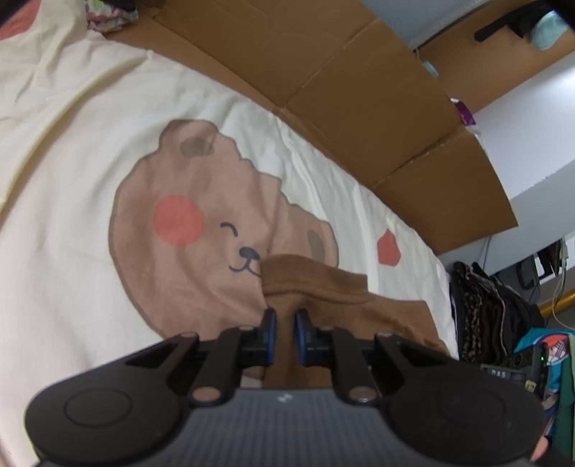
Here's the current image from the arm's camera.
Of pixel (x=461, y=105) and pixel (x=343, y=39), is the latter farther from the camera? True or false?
False.

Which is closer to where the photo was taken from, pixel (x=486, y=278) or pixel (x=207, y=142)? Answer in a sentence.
For pixel (x=486, y=278) versus pixel (x=207, y=142), closer to the camera is pixel (x=207, y=142).

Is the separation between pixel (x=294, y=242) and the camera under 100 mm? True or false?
False.

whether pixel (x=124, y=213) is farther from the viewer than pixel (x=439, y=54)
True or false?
False.

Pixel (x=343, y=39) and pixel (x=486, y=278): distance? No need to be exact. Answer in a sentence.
In the real scene, pixel (x=343, y=39) and pixel (x=486, y=278) are separated by 455 mm, point to point.

